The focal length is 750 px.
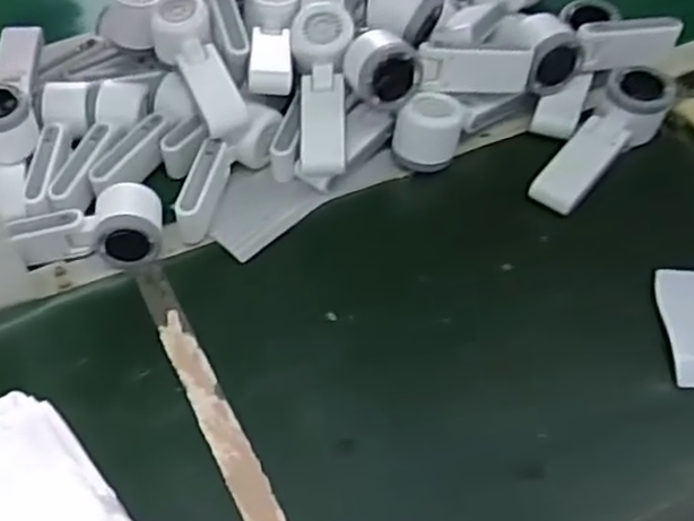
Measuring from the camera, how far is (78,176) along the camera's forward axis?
2.228 ft

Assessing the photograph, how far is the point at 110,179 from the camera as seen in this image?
2.232ft

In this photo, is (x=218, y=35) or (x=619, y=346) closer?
(x=619, y=346)

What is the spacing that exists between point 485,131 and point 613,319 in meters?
0.234

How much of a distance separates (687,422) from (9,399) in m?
0.487

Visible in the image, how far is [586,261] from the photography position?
0.667m

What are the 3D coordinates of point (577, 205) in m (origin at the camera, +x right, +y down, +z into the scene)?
(0.195, -0.046, 0.702)

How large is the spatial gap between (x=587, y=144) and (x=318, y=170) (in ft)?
0.784

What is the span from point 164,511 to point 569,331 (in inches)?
13.90

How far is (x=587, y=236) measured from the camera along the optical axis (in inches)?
26.83

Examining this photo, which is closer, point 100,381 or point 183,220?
point 100,381

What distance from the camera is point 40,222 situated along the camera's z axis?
2.018ft

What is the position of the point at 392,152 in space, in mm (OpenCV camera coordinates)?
(40, -101, 743)

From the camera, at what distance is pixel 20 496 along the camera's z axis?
0.466m

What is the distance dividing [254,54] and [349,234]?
0.653 feet

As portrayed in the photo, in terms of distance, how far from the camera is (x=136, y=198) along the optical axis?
2.130ft

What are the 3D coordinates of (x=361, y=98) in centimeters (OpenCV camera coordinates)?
(0.9, -14.6, 71.7)

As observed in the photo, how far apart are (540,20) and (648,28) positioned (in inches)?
3.67

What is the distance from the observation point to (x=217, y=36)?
743 mm

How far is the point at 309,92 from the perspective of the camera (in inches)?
28.45

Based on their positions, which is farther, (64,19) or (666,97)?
(64,19)

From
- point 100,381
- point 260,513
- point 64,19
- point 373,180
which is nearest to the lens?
point 260,513

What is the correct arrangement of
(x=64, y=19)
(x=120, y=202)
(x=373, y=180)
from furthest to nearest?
(x=64, y=19) > (x=373, y=180) > (x=120, y=202)
